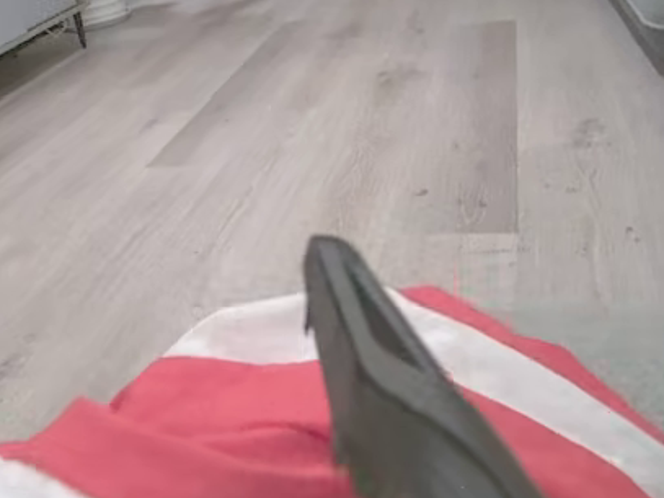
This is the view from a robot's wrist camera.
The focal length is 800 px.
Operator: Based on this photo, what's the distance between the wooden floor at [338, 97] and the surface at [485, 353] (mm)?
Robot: ~1698 millimeters.
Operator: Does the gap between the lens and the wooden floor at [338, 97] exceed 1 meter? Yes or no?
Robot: Yes.
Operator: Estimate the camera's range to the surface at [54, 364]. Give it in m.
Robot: ~1.049 meters.
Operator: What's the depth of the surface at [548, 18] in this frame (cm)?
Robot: ~222.2 centimeters.
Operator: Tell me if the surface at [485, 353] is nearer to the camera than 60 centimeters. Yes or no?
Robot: Yes.
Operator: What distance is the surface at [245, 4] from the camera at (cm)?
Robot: ~304.1 centimeters.
